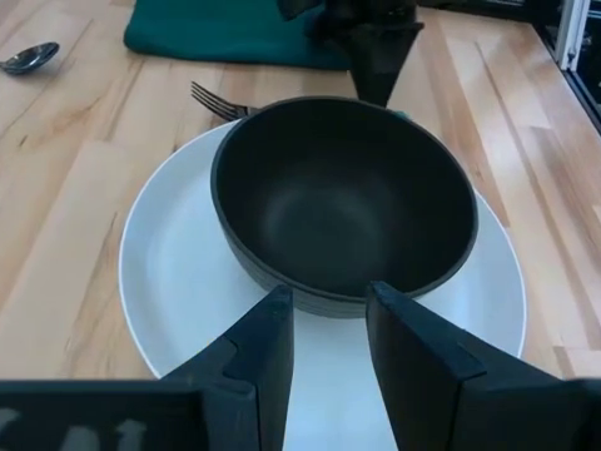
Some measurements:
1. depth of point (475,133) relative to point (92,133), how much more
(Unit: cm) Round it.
The difference in camera distance, point (475,133) minus point (92,133), is 8 cm.
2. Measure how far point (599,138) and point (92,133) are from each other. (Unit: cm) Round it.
The straight-line distance between point (599,138) and point (92,133) is 50 cm.
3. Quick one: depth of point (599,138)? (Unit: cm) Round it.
Point (599,138) lies at roughly 43 cm from the camera.
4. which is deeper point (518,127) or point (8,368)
Between point (518,127) and point (8,368), the more distant from the lens is point (518,127).
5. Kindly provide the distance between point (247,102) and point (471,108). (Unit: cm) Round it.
Between point (247,102) and point (471,108), the distance is 24 cm.
